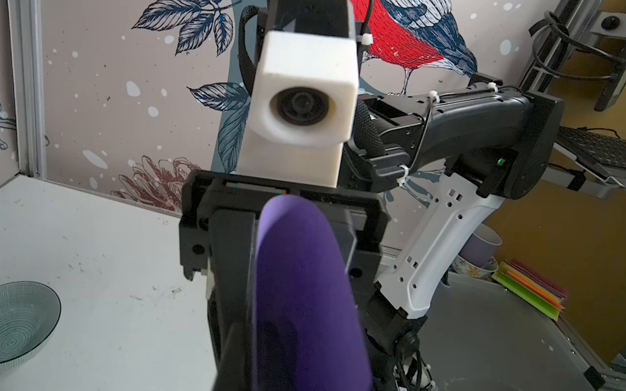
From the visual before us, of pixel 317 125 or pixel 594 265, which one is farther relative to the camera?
pixel 594 265

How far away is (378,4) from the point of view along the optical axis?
0.622 metres

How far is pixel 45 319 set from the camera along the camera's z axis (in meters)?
0.421

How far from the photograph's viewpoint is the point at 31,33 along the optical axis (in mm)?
554

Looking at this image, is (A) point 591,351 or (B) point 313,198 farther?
(A) point 591,351

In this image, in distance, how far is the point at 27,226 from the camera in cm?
55.6

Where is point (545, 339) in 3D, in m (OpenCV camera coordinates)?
(0.481, 0.276, 0.837)

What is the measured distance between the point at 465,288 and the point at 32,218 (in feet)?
3.173

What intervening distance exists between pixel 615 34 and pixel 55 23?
1051mm

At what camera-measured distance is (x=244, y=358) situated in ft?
0.272

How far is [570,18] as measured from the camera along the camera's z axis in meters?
0.646

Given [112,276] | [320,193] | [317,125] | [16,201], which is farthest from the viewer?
[16,201]

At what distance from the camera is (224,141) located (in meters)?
0.730

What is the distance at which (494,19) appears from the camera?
66.1 centimetres

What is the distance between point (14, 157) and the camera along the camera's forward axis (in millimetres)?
669

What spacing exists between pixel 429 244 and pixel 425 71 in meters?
0.371

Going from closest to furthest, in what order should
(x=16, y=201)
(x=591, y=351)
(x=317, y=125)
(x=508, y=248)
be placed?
(x=317, y=125) < (x=16, y=201) < (x=591, y=351) < (x=508, y=248)

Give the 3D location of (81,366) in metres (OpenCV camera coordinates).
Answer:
(-0.315, 0.217, 0.430)

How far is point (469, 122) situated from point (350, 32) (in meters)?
0.283

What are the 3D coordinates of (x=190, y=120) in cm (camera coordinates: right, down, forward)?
(-28.0, -15.9, 69.6)

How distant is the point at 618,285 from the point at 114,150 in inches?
54.26

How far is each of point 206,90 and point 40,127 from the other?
16.05 inches

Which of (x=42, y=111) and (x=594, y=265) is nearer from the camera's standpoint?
(x=42, y=111)
